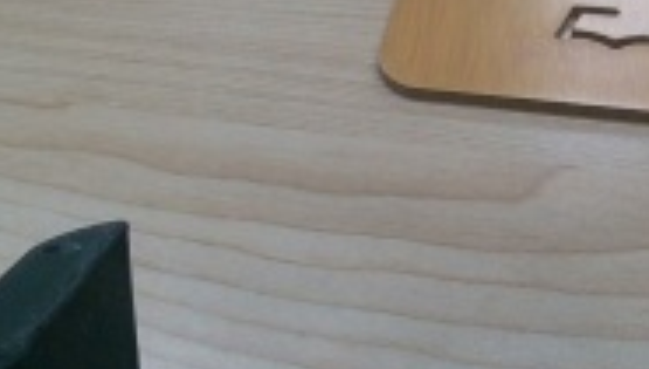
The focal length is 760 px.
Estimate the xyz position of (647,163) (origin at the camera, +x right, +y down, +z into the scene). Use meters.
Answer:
(0.078, -0.005, 0.181)

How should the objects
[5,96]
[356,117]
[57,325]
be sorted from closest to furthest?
[57,325]
[356,117]
[5,96]

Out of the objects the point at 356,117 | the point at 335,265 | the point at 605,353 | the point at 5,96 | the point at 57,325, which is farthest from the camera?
the point at 5,96

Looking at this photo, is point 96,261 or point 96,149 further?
point 96,149

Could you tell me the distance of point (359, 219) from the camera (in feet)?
0.588

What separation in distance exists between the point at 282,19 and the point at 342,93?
0.124 feet

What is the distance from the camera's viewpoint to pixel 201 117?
207 millimetres

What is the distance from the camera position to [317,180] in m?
0.188

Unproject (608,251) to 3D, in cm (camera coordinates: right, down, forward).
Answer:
(6.3, 1.5, 16.6)

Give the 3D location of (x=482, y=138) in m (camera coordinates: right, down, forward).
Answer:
(0.040, -0.011, 0.191)

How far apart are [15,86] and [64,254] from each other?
151 mm

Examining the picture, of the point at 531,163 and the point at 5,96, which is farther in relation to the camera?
the point at 5,96

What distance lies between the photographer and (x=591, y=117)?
19.2 centimetres

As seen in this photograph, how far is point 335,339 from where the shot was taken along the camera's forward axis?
0.160m

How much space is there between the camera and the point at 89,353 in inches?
3.29

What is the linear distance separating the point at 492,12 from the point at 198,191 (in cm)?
9.7

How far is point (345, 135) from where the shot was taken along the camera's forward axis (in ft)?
0.645

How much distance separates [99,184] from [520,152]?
106mm

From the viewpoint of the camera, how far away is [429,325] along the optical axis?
160 millimetres

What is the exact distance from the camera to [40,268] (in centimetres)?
8.6

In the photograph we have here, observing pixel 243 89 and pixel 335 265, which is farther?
pixel 243 89

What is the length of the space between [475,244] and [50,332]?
114mm
